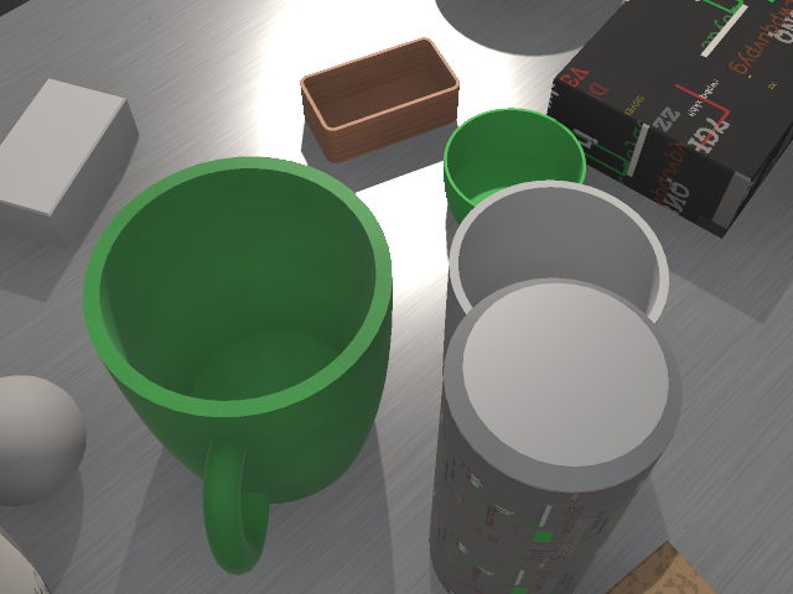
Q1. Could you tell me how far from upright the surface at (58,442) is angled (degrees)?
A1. 29 deg

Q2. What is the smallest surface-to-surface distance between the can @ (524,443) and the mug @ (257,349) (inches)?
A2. 1.0 inches

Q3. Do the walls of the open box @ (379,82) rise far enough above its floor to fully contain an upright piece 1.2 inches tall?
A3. no

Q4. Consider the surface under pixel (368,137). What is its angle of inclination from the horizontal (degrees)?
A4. 90 deg

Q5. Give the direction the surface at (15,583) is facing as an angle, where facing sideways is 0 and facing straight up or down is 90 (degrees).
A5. 1 deg

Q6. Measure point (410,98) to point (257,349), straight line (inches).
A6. 5.7 inches

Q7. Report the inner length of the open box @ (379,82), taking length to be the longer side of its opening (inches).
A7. 2.4 inches

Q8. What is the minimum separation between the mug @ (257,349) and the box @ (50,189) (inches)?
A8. 3.0 inches

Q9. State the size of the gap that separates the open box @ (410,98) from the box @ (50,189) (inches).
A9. 2.9 inches

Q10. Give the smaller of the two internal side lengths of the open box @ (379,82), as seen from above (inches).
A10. 1.2 inches

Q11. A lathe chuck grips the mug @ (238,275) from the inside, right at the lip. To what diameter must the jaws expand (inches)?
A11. 3.1 inches

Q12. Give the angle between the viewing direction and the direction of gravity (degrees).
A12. 31 deg

